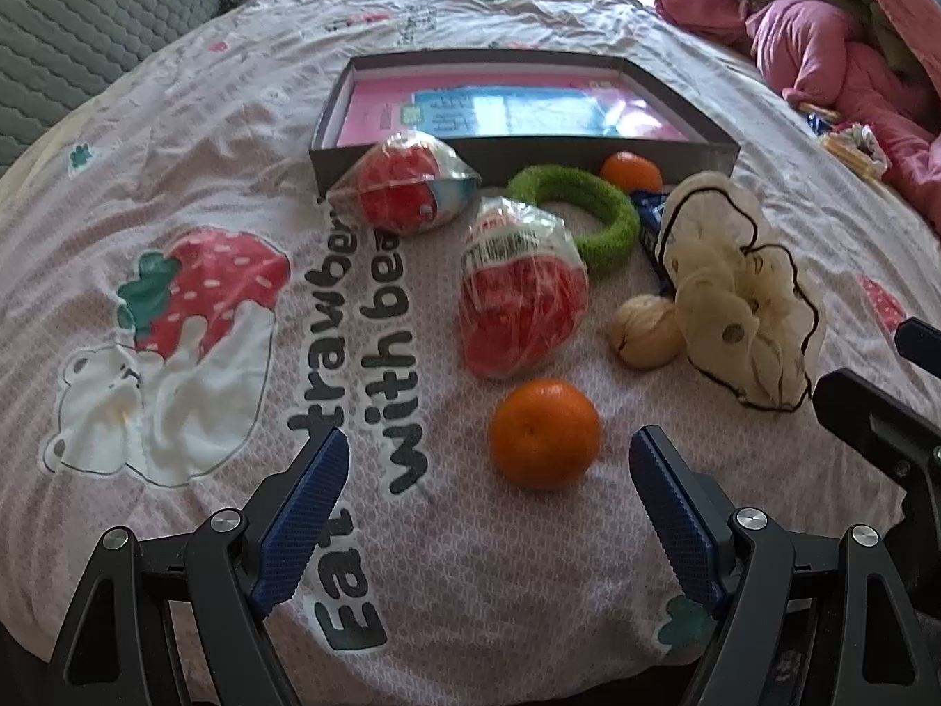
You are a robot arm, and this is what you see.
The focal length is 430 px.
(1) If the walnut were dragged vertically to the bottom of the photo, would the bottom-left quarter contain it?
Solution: no
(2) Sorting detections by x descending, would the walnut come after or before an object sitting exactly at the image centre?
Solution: before
